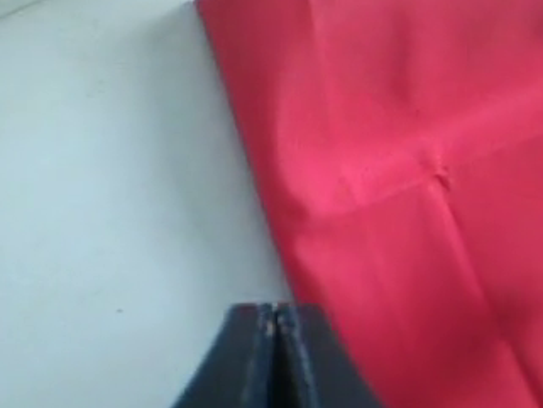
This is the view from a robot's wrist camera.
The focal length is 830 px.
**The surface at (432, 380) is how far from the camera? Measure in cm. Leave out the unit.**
41.2

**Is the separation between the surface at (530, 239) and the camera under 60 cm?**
yes

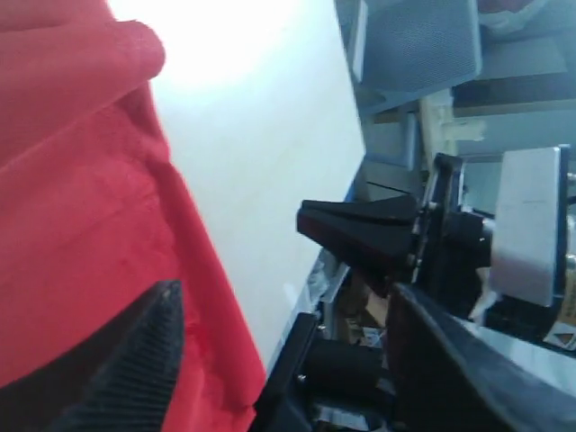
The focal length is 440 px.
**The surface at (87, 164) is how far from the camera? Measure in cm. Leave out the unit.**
27.2

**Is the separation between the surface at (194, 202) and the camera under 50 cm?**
yes

